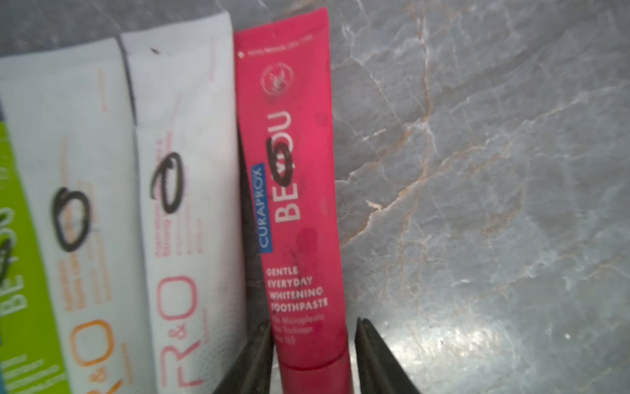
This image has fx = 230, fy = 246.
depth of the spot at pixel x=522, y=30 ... 0.104 m
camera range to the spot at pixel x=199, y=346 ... 0.080 m
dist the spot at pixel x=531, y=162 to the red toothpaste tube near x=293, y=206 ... 0.112 m
